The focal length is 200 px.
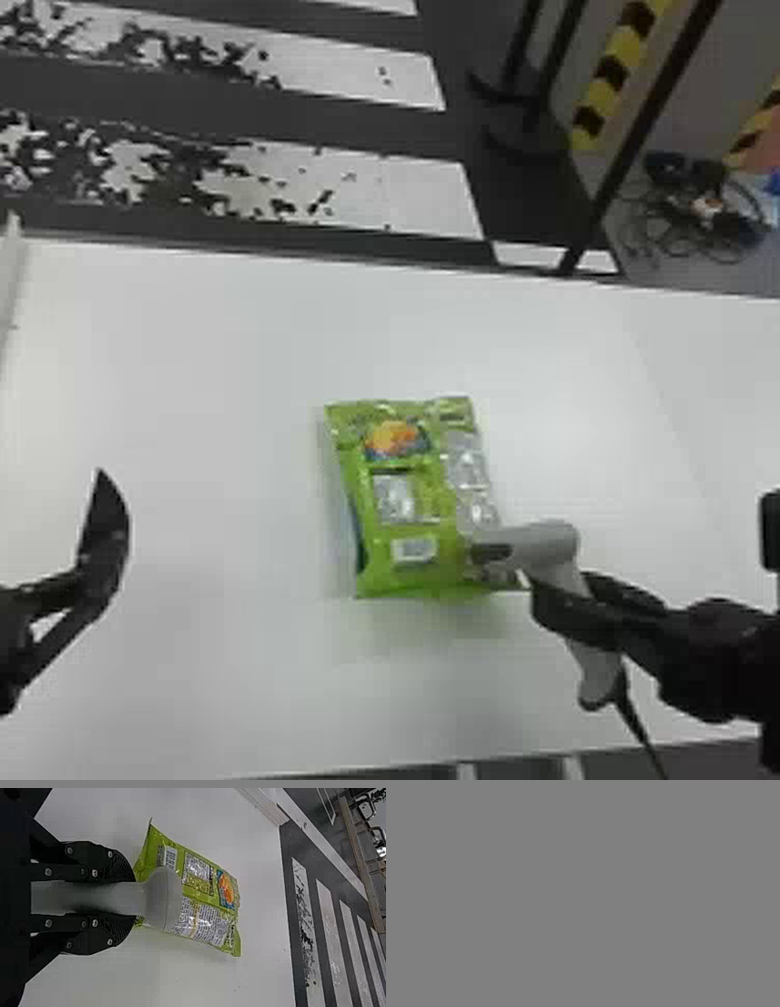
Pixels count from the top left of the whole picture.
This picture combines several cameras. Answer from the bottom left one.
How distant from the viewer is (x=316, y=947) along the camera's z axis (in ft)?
7.925

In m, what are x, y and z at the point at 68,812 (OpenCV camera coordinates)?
(-0.175, -0.114, 0.269)

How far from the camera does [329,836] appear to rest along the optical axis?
437.4 cm

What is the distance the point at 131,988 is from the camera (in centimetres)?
25.7

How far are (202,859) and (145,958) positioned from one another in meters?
0.181

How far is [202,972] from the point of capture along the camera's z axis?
335 mm

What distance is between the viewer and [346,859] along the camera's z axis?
4.883m

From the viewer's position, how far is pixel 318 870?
325.0 centimetres

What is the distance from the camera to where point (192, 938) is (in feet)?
0.971

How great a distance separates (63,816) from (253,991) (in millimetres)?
444

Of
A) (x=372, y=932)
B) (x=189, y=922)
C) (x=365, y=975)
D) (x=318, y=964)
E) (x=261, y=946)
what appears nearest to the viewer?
(x=189, y=922)

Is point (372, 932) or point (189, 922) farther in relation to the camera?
point (372, 932)

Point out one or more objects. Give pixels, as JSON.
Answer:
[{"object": "grey scanner", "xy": [164, 898]}]

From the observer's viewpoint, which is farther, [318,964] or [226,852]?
[318,964]

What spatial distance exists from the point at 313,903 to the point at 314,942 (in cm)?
60.4

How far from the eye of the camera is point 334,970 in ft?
8.415

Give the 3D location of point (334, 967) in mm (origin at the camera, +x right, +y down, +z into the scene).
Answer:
(1834, 935, 2596)

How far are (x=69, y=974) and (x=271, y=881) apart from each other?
0.527 m
